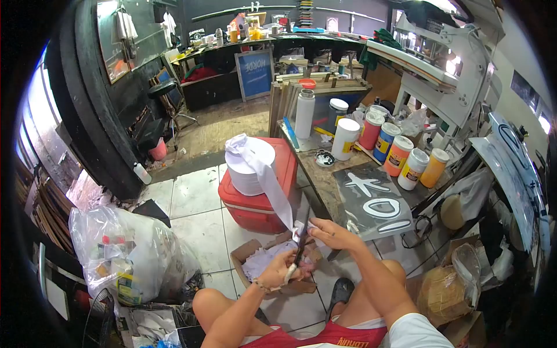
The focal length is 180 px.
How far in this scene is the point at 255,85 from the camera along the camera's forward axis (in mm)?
1978

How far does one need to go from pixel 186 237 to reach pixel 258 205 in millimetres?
583

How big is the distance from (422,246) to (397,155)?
0.66 meters

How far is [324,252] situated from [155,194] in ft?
4.18

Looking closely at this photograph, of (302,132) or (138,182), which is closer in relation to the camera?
(302,132)

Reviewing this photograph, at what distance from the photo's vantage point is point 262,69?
1.90 metres

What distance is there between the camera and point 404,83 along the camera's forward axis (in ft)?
2.65

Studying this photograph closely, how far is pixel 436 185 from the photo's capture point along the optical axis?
655 millimetres

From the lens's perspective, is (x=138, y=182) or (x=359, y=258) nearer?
(x=359, y=258)

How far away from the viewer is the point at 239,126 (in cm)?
172.7

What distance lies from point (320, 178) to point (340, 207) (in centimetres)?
15.1

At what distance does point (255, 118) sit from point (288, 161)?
1100 millimetres

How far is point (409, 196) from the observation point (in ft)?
2.09

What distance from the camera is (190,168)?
1.28m

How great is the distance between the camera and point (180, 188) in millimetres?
1142

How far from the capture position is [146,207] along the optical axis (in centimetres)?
102.6

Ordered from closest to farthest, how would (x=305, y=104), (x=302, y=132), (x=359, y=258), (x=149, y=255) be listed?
1. (x=359, y=258)
2. (x=149, y=255)
3. (x=305, y=104)
4. (x=302, y=132)

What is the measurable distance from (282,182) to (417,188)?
0.64 metres

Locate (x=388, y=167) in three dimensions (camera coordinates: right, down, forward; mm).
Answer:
(451, -32, 714)

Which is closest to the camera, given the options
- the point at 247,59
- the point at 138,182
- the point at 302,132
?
the point at 302,132

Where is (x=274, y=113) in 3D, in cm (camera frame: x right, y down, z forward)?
(-9.8, -43.6, 123.2)

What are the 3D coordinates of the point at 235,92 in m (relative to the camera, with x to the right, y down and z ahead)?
(-0.635, -0.998, 1.931)
